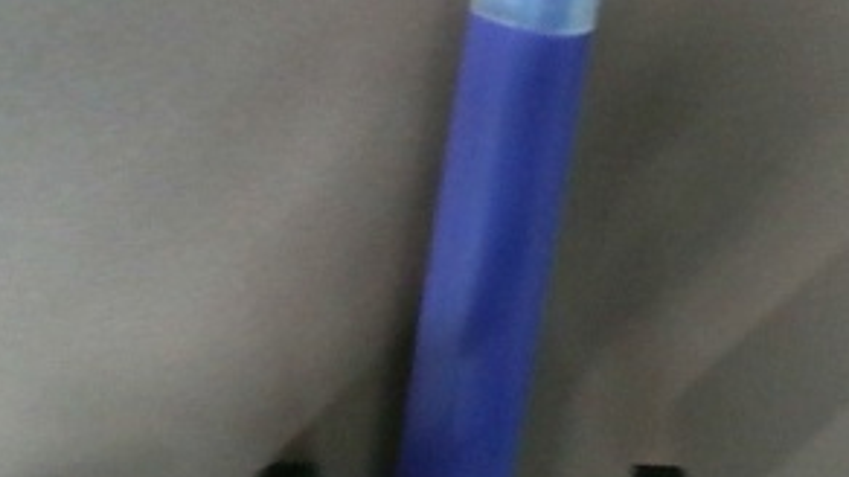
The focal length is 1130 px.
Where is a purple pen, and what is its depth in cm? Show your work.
Position in the image: (492, 324)
Endpoints: (435, 210), (556, 230)
Span in pixels = √((556 - 435)² + (230 - 210)²) = 123 px
True span ≈ 1.5 cm
Depth = focal length · true span / span in pixels = 1130 · 1.5 / 123 = 13.8 cm
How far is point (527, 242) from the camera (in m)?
0.136
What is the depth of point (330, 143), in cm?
14.1
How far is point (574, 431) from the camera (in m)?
0.157
